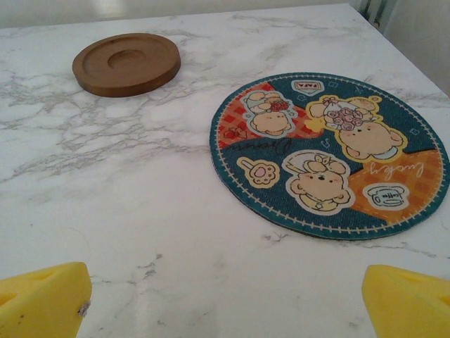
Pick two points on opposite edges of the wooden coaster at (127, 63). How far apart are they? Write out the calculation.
Physical size ≈ 10.6 cm
Edge pixels: (75, 75), (179, 54)
Apparent size = √((179 - 75)² + (75 - 54)²) = 106 px
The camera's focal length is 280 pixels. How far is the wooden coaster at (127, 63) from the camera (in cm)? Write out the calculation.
Depth = focal length · physical size / apparent size = 280 · 10.6 / 106 = 28.0 cm
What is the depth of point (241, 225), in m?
0.176
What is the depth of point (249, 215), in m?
0.180
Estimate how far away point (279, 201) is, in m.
0.184
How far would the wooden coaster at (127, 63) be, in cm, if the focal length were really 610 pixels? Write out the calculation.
Depth = focal length · physical size / apparent size = 610 · 10.6 / 106 = 61.0 cm
